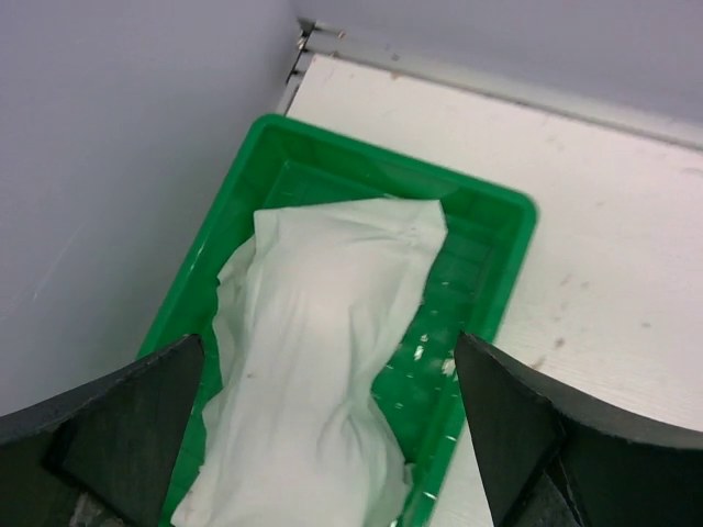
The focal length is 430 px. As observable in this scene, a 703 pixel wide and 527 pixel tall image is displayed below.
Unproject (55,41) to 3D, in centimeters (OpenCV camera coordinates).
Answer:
(-17.3, -12.9, 24.2)

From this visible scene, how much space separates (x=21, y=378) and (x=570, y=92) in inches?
20.59

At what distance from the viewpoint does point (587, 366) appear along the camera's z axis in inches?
13.54

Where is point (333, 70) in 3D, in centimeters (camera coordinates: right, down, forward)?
(-2.7, -20.7, 45.0)

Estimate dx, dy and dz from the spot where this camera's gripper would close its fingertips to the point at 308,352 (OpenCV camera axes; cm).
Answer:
(-3.0, 4.0, 17.3)

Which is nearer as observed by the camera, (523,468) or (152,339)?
(523,468)

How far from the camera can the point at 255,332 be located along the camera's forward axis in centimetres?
34.1

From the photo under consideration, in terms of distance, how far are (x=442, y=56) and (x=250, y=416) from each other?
0.387 m

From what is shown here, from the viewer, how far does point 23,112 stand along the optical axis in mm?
238

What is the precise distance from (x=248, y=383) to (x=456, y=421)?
0.158 meters

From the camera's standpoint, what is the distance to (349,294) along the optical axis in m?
0.331

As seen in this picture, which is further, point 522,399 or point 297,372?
point 297,372

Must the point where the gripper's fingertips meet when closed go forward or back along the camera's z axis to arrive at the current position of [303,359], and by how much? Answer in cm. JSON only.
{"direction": "forward", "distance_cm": 17.2}

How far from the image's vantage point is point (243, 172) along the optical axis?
35.9 centimetres

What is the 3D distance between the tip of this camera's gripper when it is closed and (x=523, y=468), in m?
0.074

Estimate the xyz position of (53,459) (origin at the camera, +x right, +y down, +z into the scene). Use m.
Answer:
(-0.051, 0.032, 0.071)

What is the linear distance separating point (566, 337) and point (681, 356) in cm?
8.8

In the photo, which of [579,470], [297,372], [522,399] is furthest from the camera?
[297,372]

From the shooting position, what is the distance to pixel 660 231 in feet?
1.188

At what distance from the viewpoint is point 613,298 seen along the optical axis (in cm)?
35.4

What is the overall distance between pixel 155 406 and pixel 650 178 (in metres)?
0.424

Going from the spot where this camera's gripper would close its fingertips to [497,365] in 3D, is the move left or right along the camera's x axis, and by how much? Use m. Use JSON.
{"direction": "right", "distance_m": 0.044}

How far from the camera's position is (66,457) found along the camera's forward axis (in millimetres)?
74

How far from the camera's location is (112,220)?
325mm

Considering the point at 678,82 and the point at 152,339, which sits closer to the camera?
the point at 152,339

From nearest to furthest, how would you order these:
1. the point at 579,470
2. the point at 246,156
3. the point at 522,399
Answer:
the point at 579,470
the point at 522,399
the point at 246,156

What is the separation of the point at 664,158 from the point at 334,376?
34.5 cm
